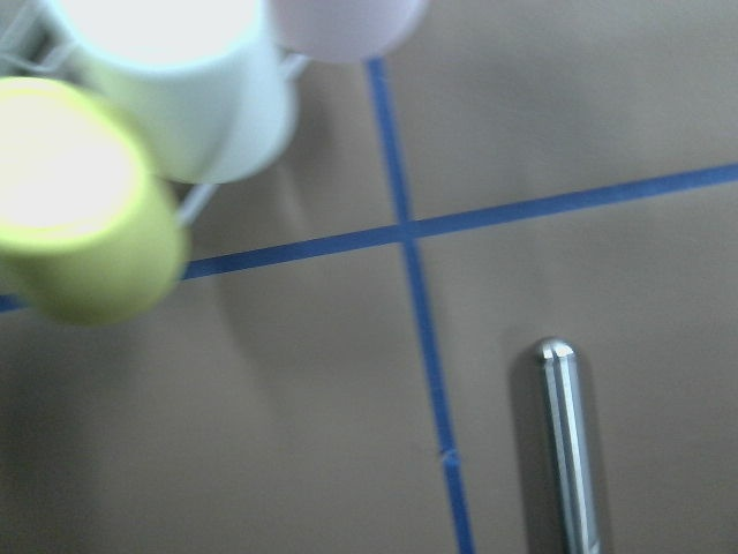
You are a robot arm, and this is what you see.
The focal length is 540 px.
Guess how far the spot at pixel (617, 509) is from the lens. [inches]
12.4

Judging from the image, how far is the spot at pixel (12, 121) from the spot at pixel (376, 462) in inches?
9.8

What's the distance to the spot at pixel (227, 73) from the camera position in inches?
6.2

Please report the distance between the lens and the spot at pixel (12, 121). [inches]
6.1

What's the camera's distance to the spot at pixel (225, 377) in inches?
12.5

